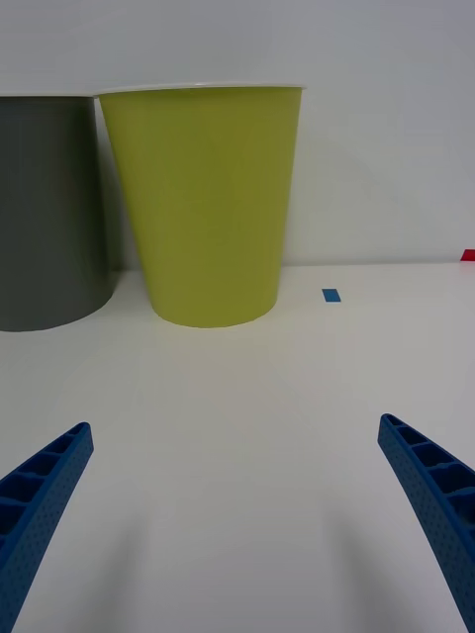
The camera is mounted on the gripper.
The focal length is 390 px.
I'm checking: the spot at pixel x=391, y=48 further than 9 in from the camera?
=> Yes
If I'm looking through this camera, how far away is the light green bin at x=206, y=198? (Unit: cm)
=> Its depth is about 35.0 cm.
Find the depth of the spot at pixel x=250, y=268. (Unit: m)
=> Around 0.404 m.
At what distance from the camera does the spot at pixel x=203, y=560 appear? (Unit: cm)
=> Looks like 20.7 cm.
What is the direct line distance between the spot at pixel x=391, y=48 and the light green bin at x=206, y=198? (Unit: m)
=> It's about 0.314 m.
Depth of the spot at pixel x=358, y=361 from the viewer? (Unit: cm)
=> 36.6 cm or so.
